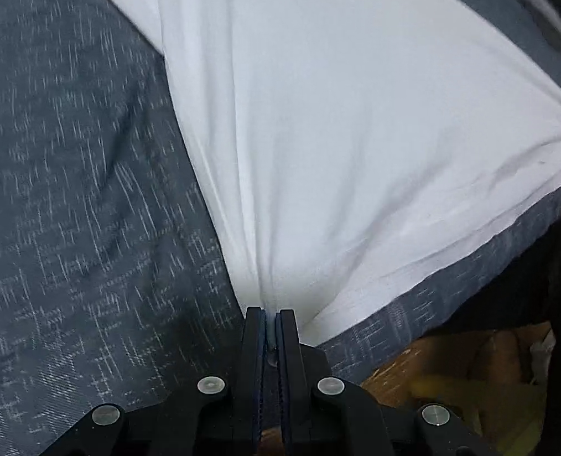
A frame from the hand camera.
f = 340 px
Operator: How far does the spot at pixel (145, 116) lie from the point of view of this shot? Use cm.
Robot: 20.4 cm
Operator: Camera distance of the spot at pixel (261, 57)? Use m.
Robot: 0.229 m
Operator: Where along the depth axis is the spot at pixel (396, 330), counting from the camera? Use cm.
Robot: 20.9 cm
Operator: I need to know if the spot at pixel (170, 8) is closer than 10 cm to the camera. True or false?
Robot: false
